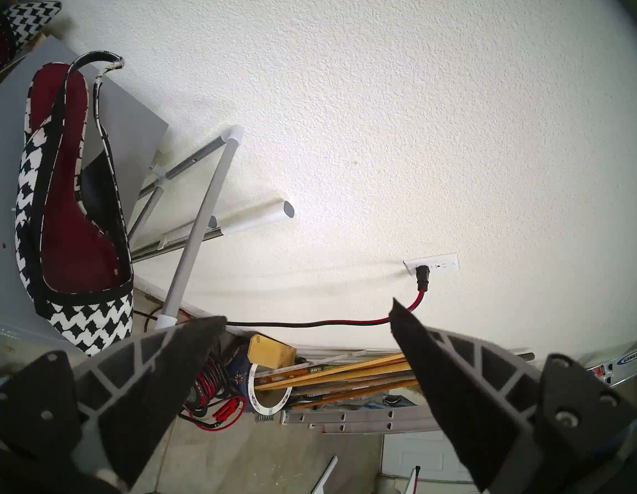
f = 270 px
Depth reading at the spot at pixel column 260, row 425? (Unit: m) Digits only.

1.611

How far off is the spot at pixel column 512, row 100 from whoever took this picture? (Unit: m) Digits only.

0.287

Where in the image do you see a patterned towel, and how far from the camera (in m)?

Not found

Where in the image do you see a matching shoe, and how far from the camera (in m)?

column 70, row 211, 0.181 m

